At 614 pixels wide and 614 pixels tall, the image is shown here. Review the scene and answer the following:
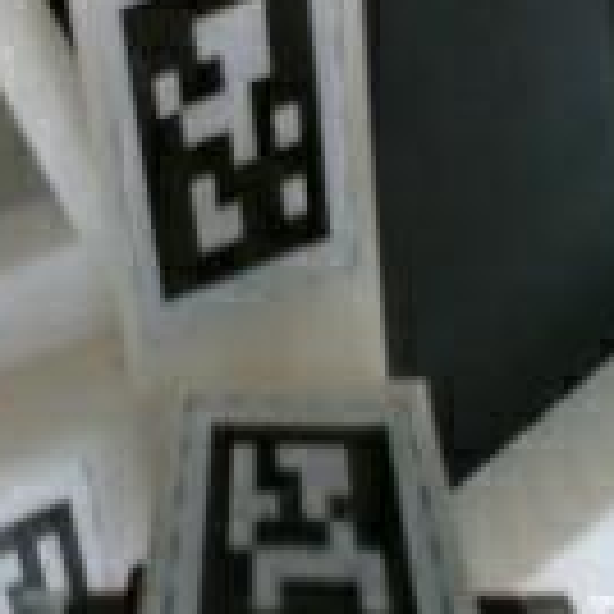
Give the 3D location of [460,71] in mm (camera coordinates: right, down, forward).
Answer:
(39, -34, 190)

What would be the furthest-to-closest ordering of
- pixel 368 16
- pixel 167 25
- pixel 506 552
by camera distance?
pixel 506 552 > pixel 368 16 > pixel 167 25

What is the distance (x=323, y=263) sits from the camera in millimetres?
101

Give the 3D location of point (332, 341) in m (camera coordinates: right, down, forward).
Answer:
(0.004, 0.003, 0.104)

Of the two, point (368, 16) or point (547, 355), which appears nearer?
point (368, 16)

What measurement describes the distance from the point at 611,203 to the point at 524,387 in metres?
0.04

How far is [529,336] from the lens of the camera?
21.5cm

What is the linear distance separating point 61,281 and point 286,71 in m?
0.04

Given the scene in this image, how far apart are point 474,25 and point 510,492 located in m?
0.08

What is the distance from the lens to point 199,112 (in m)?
0.09

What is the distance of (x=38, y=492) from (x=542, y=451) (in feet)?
0.51

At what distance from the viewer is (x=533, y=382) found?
0.22 m

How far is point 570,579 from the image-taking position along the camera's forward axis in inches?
7.89

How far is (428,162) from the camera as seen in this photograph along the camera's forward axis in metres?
0.20

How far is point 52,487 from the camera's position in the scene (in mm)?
103

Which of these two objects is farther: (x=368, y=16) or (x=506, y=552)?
(x=506, y=552)

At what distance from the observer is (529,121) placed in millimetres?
197

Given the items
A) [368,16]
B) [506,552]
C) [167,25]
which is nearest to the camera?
[167,25]

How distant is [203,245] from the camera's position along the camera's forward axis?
98 millimetres

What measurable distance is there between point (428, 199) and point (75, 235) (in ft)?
0.37

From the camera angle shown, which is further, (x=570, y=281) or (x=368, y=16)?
(x=570, y=281)

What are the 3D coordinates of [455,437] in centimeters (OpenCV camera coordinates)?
(4.4, 2.2, 22.0)

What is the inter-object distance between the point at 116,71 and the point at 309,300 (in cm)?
3.2
